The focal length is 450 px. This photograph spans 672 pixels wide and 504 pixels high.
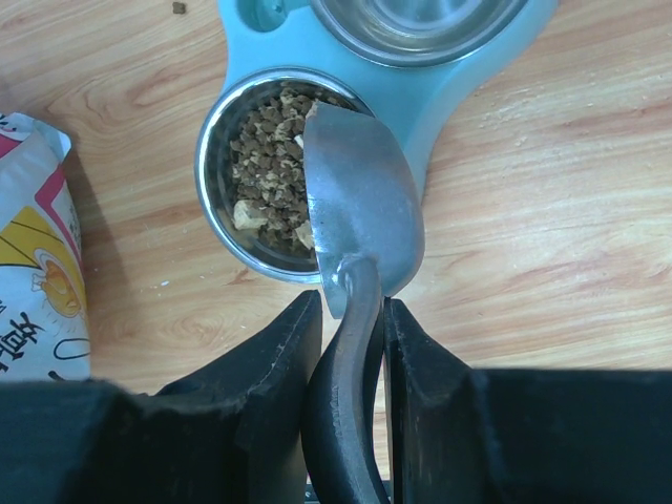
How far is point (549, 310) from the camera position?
1.011 ft

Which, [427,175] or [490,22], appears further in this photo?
[427,175]

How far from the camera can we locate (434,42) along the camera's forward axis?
0.819ft

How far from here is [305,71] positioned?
0.257m

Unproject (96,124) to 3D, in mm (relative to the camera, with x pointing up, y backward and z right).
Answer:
(103, -376, -193)

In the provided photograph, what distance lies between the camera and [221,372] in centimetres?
8.6

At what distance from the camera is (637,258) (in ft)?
0.924

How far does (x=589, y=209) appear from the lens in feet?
0.928

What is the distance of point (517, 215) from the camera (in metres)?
0.298

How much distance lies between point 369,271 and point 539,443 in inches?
4.56

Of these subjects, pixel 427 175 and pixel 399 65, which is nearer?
pixel 399 65

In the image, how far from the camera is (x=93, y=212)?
1.315 feet

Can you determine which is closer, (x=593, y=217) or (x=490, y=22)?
(x=490, y=22)

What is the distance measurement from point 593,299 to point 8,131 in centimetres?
41.6

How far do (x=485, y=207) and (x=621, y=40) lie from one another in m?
0.126

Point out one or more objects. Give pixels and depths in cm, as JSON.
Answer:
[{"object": "blue-grey double feeder", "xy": [422, 89], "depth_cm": 24.5}, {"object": "grey scoop", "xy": [361, 200], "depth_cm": 15.6}]

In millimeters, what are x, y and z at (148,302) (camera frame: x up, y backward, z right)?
(-45, -411, -165)
